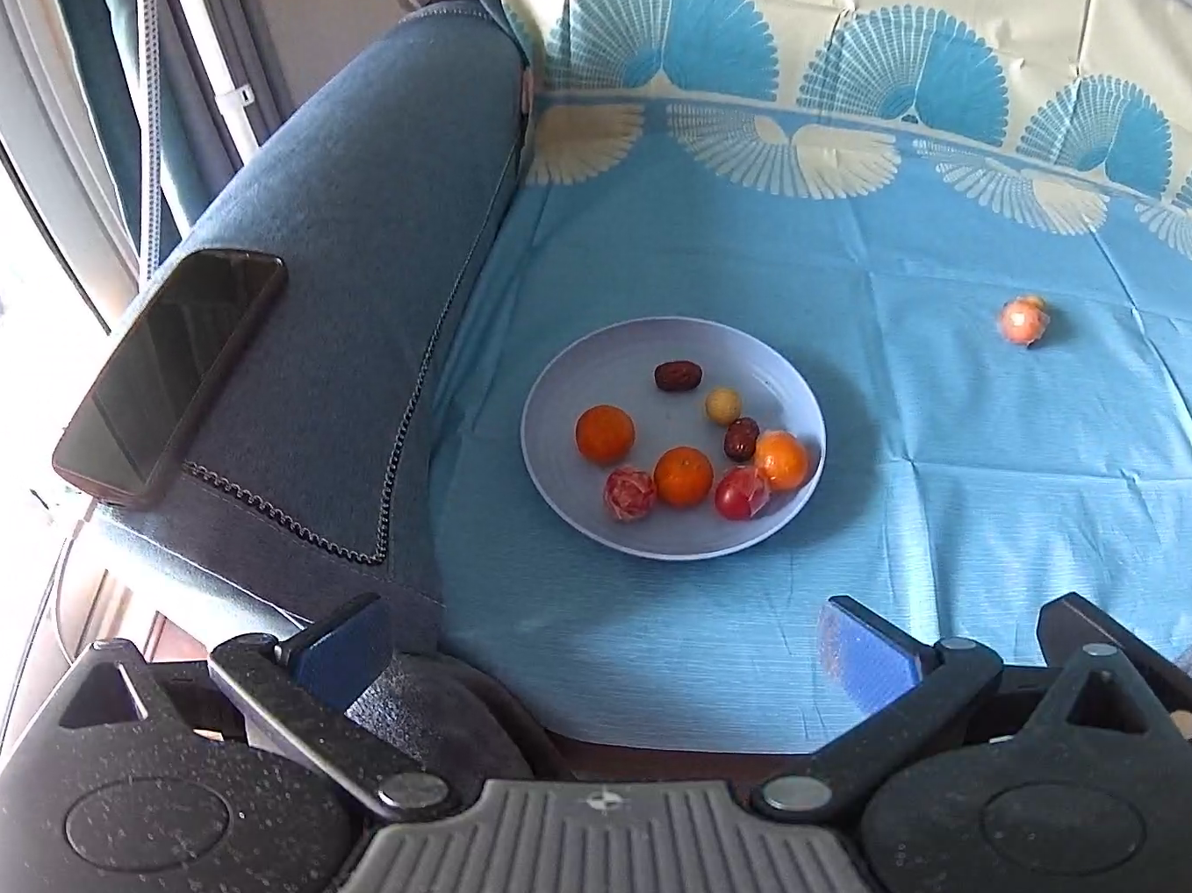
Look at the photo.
Am I right that the pale blue plate at (611, 366) is wider than 9 cm? Return a boolean.
True
Which is more close to camera, the pale blue plate at (611, 366) or the black phone at (153, 389)?
The black phone
